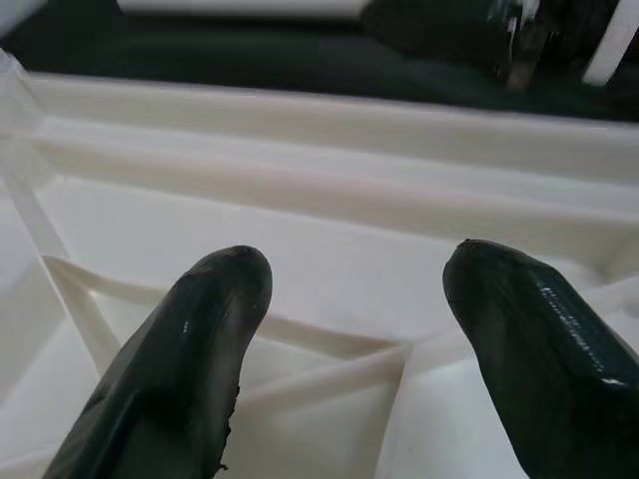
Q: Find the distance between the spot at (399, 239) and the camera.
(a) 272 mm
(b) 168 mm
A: (b)
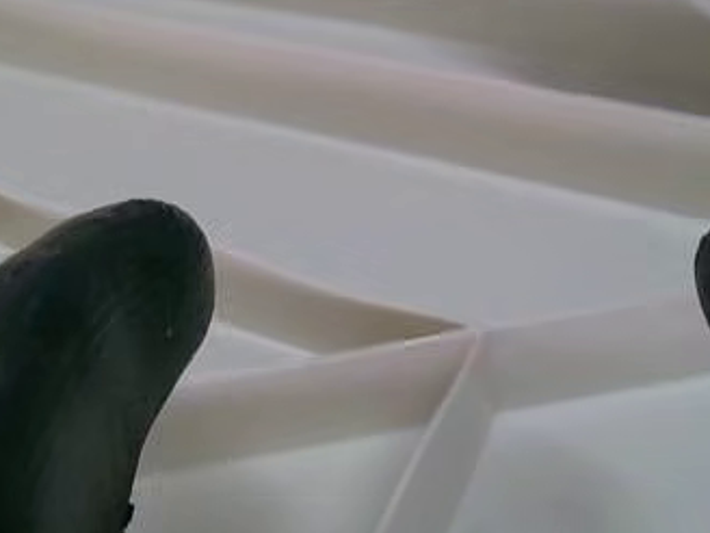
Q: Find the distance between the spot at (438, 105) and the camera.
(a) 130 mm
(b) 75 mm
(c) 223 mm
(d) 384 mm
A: (c)
